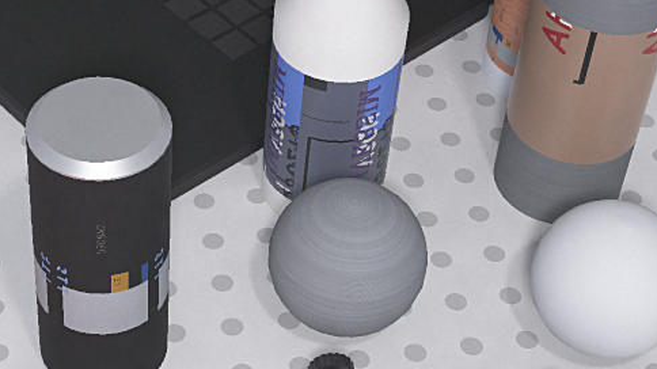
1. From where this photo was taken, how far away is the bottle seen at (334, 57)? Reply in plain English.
Roughly 66.0 cm from the viewpoint.
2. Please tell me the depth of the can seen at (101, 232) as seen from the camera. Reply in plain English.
Somewhere near 58.6 cm.
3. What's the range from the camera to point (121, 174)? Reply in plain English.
It's roughly 56.8 cm from the lens.
